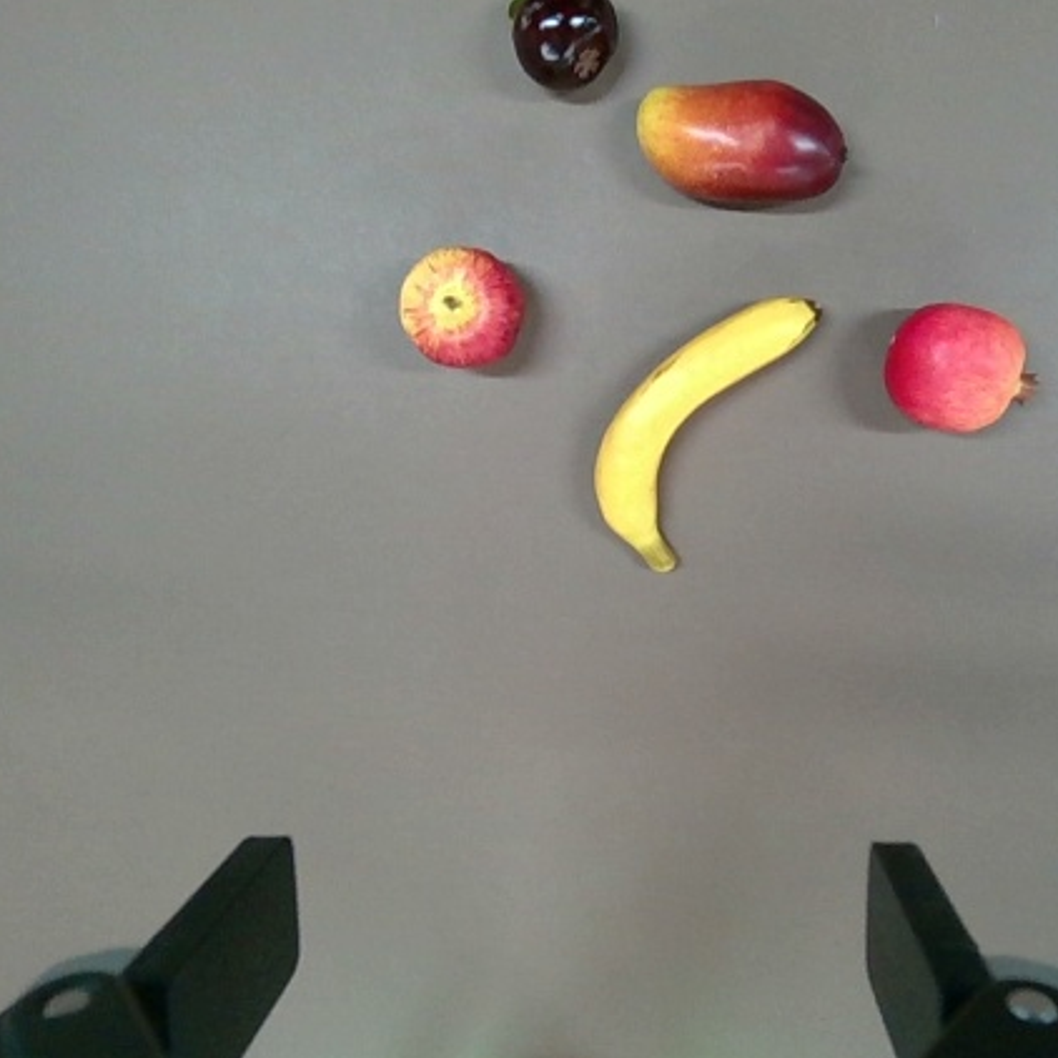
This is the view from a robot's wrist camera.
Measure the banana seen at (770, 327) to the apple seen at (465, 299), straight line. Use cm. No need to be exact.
18 cm
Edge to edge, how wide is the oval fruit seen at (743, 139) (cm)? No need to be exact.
7 cm
